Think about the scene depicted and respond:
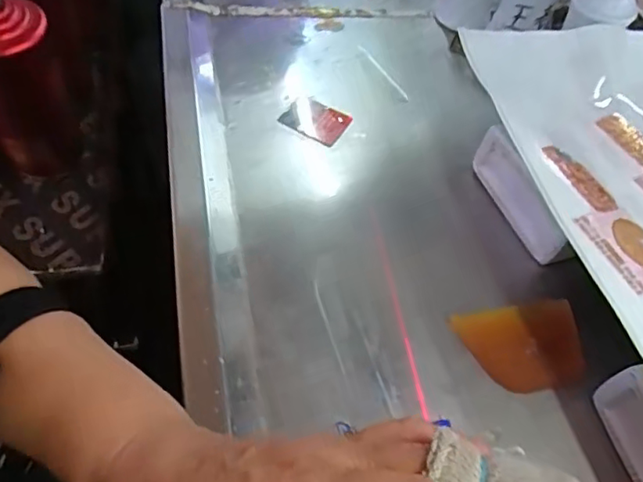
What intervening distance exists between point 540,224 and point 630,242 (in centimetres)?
5.9

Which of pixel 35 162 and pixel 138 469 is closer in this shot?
pixel 138 469

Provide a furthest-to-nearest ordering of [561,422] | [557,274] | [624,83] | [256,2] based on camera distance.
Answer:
[256,2], [624,83], [557,274], [561,422]

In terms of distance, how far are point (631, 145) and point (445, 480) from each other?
346 millimetres

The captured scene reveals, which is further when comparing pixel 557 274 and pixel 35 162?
pixel 35 162

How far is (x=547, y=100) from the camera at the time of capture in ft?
1.435

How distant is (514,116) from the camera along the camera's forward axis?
0.423 meters

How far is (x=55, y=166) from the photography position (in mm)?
601

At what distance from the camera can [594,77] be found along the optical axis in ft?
1.499

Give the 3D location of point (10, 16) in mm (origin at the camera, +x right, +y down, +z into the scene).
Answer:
(-261, -189, 480)

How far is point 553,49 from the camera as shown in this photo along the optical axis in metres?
0.456

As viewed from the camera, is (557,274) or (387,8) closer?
(557,274)

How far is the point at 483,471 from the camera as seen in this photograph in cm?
19.4

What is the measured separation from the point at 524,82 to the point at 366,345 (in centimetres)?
24.0

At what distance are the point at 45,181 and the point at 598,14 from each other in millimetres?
552

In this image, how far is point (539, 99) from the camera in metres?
0.435

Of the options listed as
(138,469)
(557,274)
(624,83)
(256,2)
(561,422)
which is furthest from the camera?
(256,2)

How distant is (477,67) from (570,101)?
0.078 metres

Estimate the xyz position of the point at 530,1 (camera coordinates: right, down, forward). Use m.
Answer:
(0.190, -0.217, 0.519)

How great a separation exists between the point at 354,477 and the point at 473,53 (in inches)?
14.18

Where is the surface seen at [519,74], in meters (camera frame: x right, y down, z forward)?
(0.153, -0.128, 0.441)

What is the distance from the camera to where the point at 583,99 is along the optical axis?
448 mm

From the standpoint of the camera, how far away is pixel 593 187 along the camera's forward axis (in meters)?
0.387
